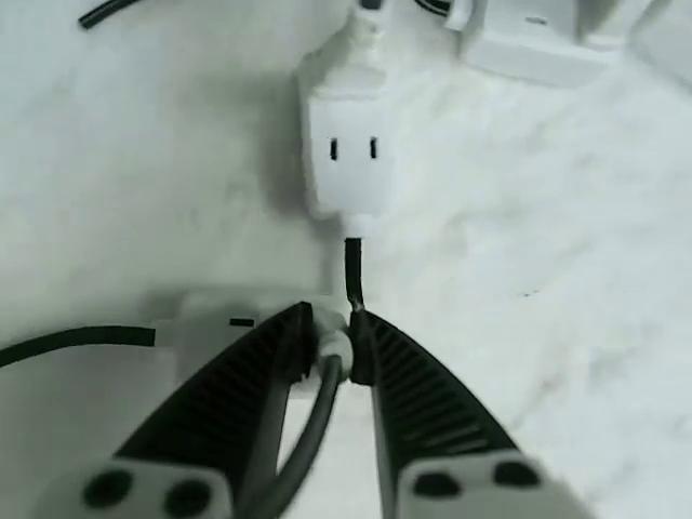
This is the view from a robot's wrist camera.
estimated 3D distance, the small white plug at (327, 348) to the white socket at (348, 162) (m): 0.061
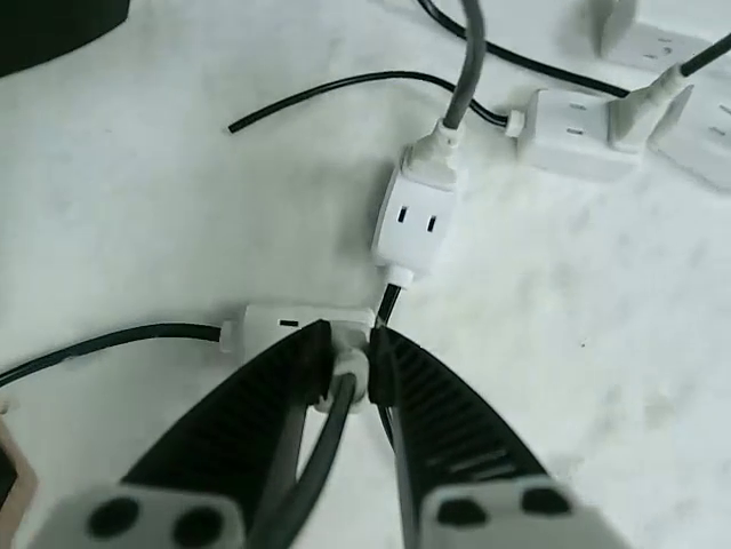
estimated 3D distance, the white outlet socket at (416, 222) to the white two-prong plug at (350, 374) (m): 0.095
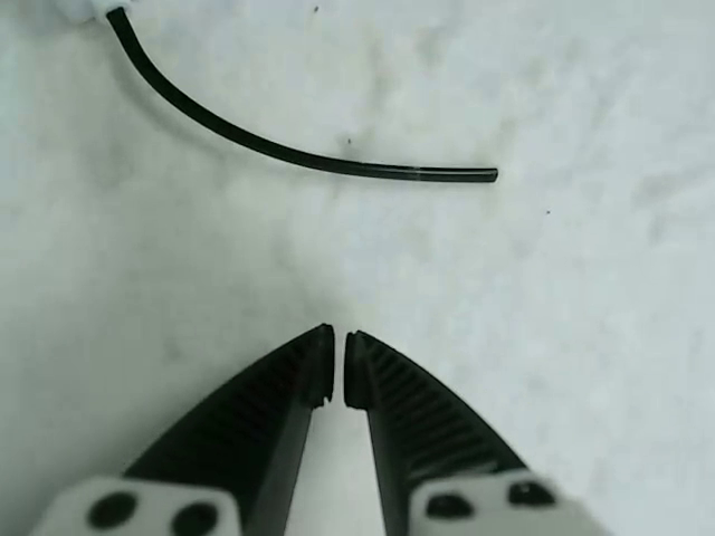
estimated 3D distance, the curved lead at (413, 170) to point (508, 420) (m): 0.074
